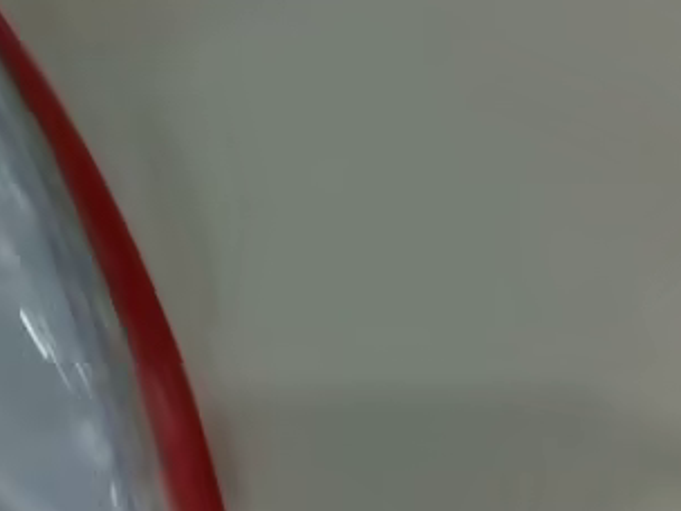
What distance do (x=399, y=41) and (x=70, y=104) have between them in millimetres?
81

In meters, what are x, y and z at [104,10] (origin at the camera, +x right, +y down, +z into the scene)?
(-0.057, -0.059, 0.327)

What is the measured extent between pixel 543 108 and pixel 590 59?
0.056 ft

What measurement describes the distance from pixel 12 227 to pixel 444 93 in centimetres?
10.9

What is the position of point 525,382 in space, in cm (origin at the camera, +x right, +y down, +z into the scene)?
(4.3, 3.0, 32.6)

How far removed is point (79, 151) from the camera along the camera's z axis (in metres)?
0.319

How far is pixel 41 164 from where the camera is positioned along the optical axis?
0.317 meters

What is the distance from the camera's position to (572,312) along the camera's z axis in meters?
0.331

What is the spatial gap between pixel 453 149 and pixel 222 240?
6.0 cm

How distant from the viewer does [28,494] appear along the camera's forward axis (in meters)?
0.303

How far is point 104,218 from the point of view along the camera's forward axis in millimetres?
317

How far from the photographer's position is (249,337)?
31.9cm

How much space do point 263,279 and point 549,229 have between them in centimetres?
6.9

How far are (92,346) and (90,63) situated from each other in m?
0.068

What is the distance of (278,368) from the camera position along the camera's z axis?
319 millimetres

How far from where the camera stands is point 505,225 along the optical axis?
13.08 inches

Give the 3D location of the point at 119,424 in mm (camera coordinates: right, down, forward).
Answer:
(-50, 39, 309)

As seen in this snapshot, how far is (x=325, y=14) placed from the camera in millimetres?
335
